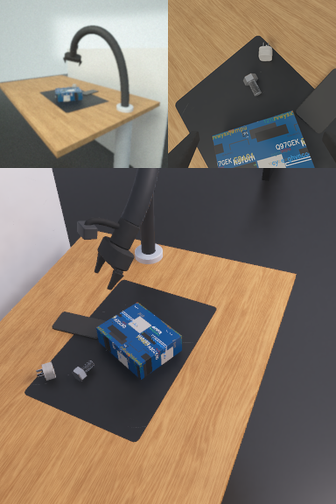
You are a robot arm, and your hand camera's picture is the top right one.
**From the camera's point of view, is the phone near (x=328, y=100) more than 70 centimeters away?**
No

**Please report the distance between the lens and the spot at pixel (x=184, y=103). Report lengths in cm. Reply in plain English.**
The camera sees the spot at pixel (x=184, y=103) at a depth of 37.6 centimeters.

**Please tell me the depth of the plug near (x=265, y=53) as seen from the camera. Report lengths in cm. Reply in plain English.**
The depth of the plug near (x=265, y=53) is 32.3 centimeters.

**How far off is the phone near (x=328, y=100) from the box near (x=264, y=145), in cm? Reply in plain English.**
The box near (x=264, y=145) and the phone near (x=328, y=100) are 16.9 centimeters apart.

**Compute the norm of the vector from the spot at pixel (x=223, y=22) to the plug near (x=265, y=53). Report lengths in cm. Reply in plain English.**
Going straight from the spot at pixel (x=223, y=22) to the plug near (x=265, y=53) covers 19.3 centimeters.

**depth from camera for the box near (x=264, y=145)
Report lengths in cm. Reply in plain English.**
From where the picture was taken, the box near (x=264, y=145) is about 25.6 centimeters away.

